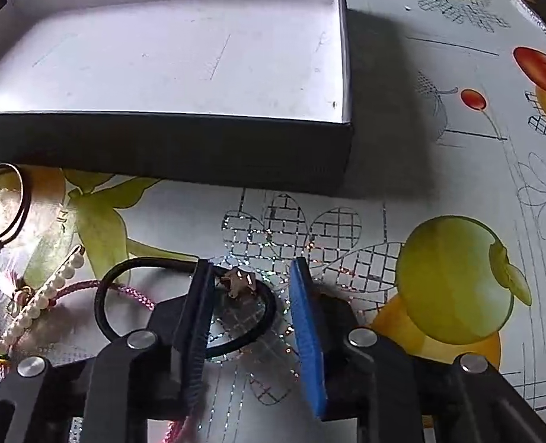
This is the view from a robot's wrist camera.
Query: I'd like the distance from the camera to the surface at [531, 116]. Use m.
Result: 0.175 metres
Query: Ranking the surface at [518, 181] and the surface at [89, 21] by distance from the camera, which comes out farther?
Result: the surface at [89, 21]
Query: Could you estimate how far the surface at [275, 252] is from the camera in m?
Result: 0.139 metres
